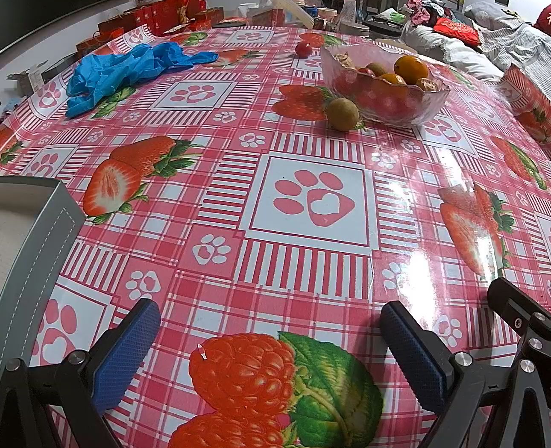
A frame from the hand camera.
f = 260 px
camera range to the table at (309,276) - 12.4cm
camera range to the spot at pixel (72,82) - 25.6cm
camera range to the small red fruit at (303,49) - 30.2cm
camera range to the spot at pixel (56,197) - 11.0cm
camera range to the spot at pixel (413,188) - 16.3cm
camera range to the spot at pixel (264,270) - 12.5cm
